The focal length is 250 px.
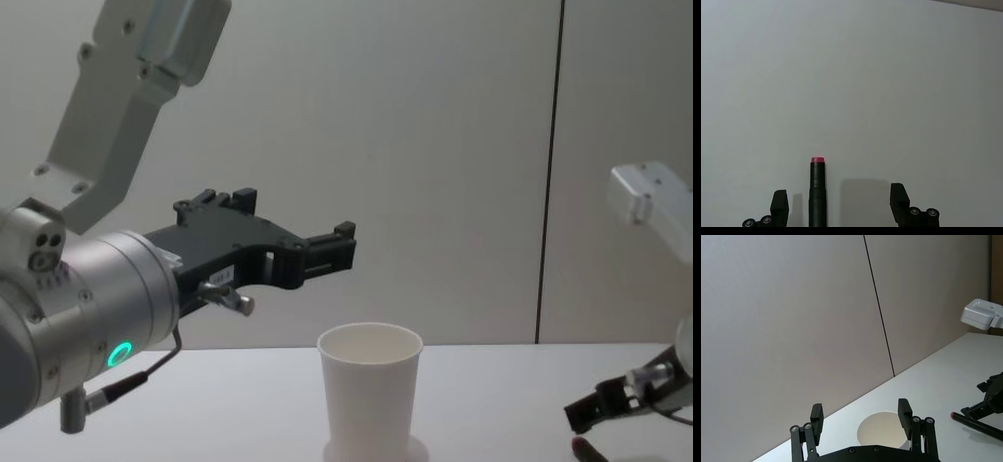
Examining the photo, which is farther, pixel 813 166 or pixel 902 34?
pixel 902 34

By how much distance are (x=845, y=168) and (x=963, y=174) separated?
12.4cm

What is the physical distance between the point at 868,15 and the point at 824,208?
0.798ft

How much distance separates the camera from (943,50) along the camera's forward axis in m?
0.33

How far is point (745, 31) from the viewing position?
291 millimetres

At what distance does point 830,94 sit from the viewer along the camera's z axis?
0.28 metres

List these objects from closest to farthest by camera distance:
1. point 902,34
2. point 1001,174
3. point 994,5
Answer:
point 1001,174, point 902,34, point 994,5

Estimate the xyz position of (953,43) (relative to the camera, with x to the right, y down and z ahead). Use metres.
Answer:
(0.131, -0.090, 0.336)

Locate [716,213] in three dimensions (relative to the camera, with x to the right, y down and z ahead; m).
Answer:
(-0.121, 0.089, 0.212)

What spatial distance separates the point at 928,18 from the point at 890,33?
0.06 meters

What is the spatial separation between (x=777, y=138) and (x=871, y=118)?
10.1cm

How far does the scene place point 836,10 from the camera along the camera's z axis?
325mm

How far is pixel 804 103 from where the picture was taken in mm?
268

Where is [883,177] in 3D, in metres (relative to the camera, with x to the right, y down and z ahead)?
(0.031, 0.064, 0.251)

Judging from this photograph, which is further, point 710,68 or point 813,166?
point 710,68

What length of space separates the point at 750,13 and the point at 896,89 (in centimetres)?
20.0

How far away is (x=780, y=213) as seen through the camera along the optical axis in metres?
0.15

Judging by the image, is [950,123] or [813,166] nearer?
[813,166]

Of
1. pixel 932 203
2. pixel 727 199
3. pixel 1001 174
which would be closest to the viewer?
pixel 727 199

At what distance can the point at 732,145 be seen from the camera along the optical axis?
0.24 meters

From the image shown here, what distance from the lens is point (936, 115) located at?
0.29 m

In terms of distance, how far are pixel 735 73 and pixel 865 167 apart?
6.81 inches

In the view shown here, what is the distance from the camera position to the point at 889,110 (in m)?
0.28
